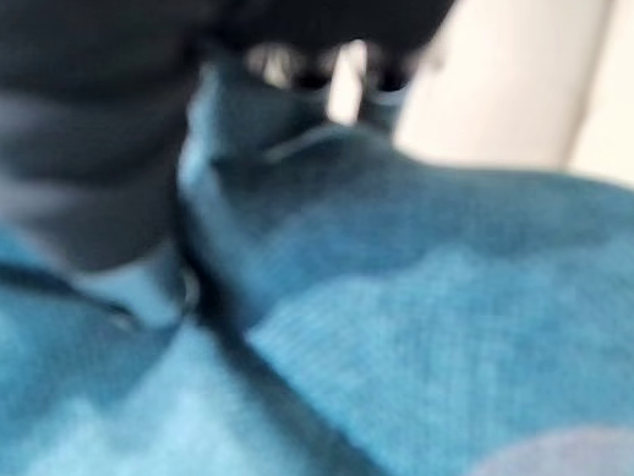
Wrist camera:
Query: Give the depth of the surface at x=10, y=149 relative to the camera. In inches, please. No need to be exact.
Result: 2 in
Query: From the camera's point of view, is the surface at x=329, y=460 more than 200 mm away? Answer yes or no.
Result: no
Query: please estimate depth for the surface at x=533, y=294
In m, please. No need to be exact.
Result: 0.09 m
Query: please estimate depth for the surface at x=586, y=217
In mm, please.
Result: 97 mm
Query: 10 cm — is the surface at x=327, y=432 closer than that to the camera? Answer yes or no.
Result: yes
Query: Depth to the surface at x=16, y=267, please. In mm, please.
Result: 98 mm
